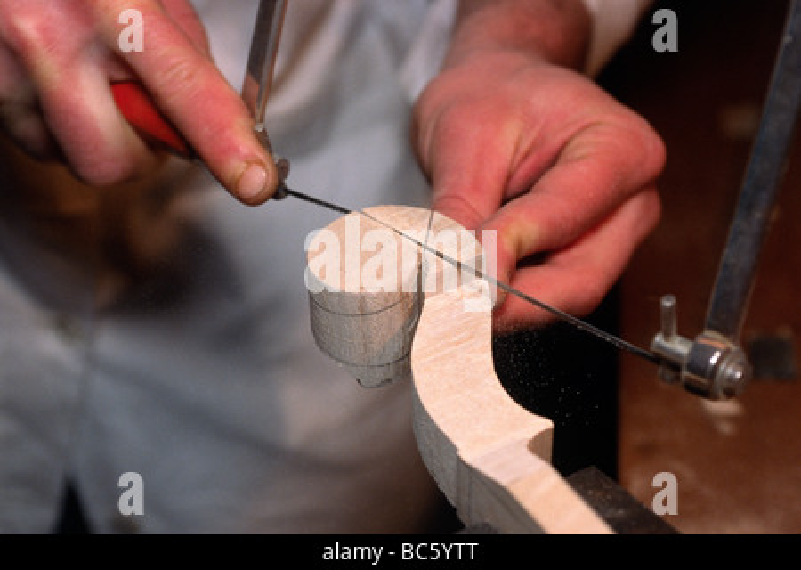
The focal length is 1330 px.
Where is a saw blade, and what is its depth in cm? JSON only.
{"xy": [488, 276], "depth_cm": 40.2}
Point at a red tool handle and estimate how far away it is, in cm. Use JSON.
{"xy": [148, 118], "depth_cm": 48.1}
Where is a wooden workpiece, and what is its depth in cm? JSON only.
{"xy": [442, 364], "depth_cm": 36.8}
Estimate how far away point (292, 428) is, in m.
0.568
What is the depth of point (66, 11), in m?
0.468
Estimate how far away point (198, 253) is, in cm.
52.1
